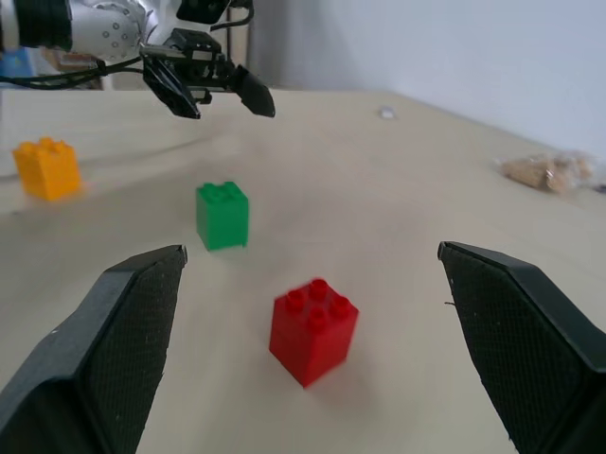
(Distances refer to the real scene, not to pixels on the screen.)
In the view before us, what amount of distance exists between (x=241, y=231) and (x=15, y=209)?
18.5cm

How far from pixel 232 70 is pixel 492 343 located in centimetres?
35.6

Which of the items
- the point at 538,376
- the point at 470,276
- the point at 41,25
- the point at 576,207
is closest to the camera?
the point at 538,376

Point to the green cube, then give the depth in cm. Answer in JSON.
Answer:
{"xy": [223, 215], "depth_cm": 26.8}

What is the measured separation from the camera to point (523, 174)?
48.5 cm

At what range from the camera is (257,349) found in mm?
206

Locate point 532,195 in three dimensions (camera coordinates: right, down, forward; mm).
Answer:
(287, -37, 453)

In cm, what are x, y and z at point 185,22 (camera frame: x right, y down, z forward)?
(-10.4, -18.7, 34.1)

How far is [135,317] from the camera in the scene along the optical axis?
0.230 feet

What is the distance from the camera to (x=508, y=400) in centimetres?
7.2

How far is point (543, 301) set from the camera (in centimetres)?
6.6

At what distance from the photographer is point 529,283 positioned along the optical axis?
71mm

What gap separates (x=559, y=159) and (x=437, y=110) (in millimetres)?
393

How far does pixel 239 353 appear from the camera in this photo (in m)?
0.20

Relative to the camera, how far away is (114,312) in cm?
6.4

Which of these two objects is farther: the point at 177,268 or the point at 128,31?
the point at 128,31

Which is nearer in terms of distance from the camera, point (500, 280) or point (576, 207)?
point (500, 280)

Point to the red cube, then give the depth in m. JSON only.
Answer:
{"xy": [312, 329], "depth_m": 0.173}

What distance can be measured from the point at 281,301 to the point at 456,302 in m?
0.11
